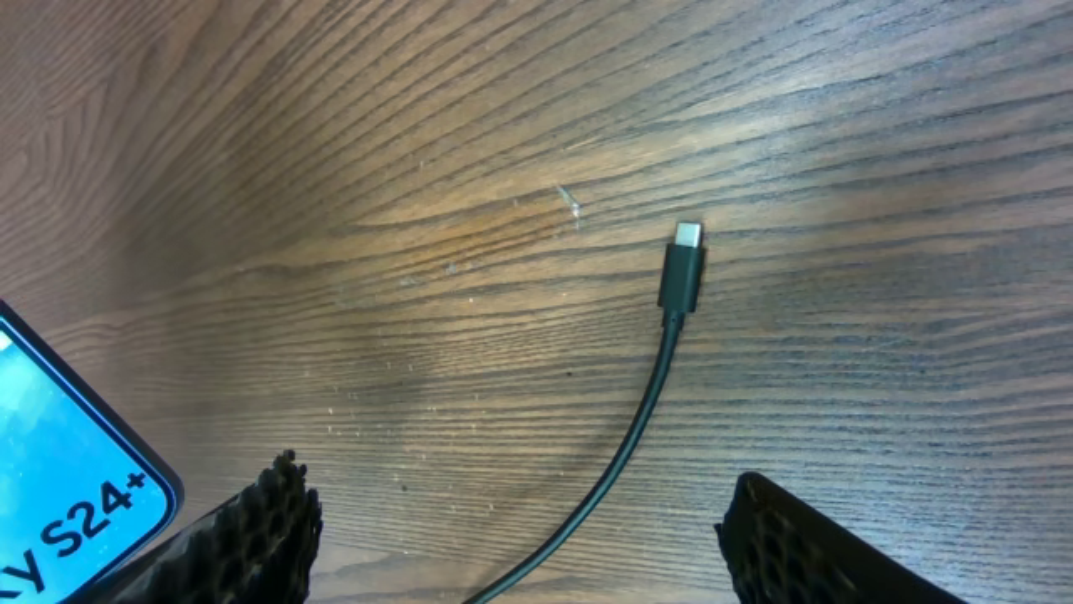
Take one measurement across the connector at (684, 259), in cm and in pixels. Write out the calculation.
Actual span ≈ 2.8 cm
Edge pixels: (675, 317), (690, 224)
Span in the image = √((690 − 675)² + (317 − 224)²) = 94 px
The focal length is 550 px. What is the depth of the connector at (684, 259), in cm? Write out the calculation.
Depth = focal length × actual span / span in the image = 550 × 2.8 / 94 = 16.4 cm
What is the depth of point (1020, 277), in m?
0.132
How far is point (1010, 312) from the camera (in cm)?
13.4
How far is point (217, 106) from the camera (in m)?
0.263
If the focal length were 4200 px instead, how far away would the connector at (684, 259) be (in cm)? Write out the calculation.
Depth = focal length × actual span / span in the image = 4200 × 2.8 / 94 = 125.1 cm
